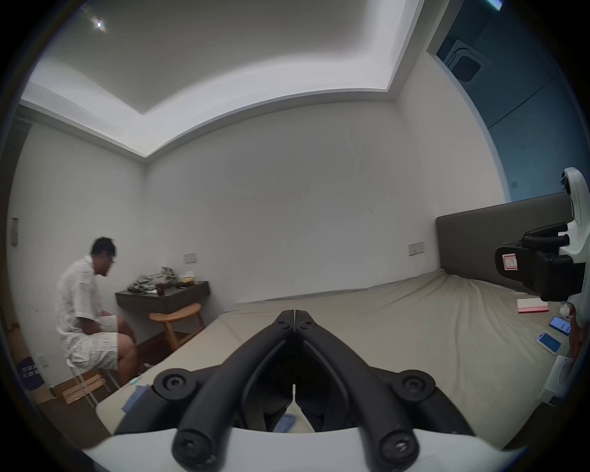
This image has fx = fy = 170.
What's the 3D distance the spot at pixel 340,328 to the spot at pixel 259,269 (meters)? Round it. Leave out the unit.
0.9
Range to the spot at pixel 340,328 (meters)? Round it. Leave out the unit.
0.8
distance from camera to the spot at pixel 218,254 (meters)? Round it. Leave out the unit.
1.6
What's the range from the camera to the spot at pixel 163,186 (meters)? Round it. Leave out the unit.
1.7
